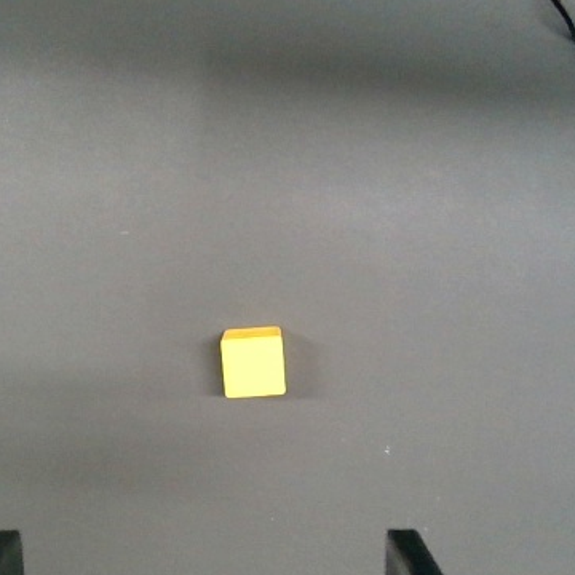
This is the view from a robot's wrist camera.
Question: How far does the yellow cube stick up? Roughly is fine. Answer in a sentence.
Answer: I'd say 56 mm.

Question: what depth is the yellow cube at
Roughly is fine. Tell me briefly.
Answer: Roughly 502 mm from the viewpoint.

